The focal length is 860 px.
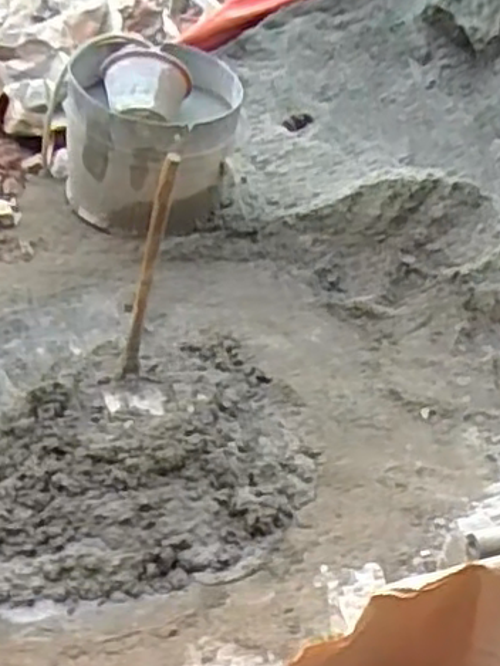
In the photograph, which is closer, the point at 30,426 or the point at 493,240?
the point at 30,426

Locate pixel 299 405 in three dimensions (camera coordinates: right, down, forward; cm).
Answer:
(13.1, 19.8, 235.2)

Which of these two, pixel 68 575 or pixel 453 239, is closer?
pixel 68 575

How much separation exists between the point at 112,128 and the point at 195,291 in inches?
22.62

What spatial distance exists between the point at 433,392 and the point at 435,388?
0.017 m

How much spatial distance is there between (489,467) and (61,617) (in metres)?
1.164

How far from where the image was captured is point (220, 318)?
103.89 inches

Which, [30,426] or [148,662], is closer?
[148,662]

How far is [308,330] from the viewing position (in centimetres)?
259.3

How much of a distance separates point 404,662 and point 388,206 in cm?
185.4

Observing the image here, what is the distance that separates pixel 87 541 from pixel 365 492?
2.282ft

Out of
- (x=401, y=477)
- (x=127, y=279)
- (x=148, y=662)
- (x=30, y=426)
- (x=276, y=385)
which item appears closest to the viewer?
(x=148, y=662)

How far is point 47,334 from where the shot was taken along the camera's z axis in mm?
2441

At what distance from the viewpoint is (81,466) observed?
1855 millimetres

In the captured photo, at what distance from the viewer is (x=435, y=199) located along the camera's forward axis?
2797 millimetres

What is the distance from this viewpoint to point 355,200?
289.8cm

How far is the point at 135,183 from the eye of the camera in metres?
2.746

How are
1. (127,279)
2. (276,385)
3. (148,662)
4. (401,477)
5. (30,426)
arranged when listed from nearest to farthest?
(148,662)
(30,426)
(401,477)
(276,385)
(127,279)

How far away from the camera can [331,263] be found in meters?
2.845

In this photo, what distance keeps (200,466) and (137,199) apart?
3.688ft

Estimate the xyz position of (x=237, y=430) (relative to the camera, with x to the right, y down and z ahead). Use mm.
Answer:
(-30, 239, 2083)

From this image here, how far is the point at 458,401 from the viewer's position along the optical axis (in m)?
2.470

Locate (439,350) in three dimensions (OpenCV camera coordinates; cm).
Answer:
(56.3, 5.5, 264.2)
